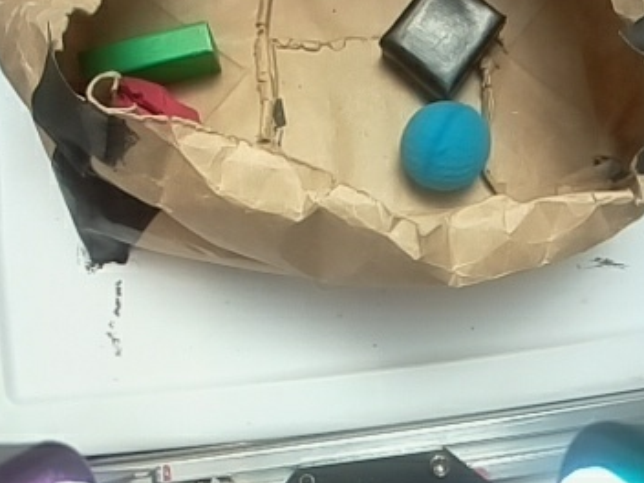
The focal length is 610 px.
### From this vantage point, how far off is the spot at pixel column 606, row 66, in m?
The spot at pixel column 606, row 66 sits about 0.266 m away.

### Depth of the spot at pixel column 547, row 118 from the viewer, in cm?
It's about 28.6 cm away.

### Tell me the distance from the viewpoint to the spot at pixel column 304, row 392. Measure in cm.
Looks like 27.6 cm.

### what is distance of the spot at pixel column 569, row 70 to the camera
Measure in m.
Roughly 0.285 m from the viewpoint.

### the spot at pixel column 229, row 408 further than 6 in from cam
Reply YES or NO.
YES

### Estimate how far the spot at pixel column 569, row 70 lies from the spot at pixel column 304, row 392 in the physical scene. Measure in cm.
That's roughly 19.5 cm.

